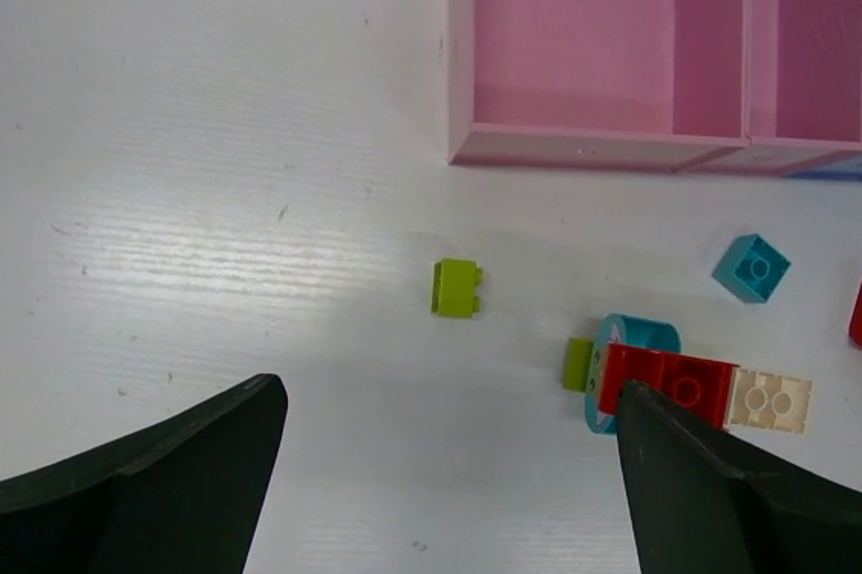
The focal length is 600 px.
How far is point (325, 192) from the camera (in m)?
0.34
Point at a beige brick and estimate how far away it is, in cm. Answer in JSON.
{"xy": [772, 400], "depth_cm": 31.4}
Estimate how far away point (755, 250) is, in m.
0.38
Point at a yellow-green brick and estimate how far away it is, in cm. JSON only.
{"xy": [455, 287], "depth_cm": 32.9}
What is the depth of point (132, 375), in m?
0.33
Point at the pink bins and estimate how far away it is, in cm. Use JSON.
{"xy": [574, 43], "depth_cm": 36.6}
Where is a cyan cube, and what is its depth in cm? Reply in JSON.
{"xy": [750, 268], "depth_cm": 37.3}
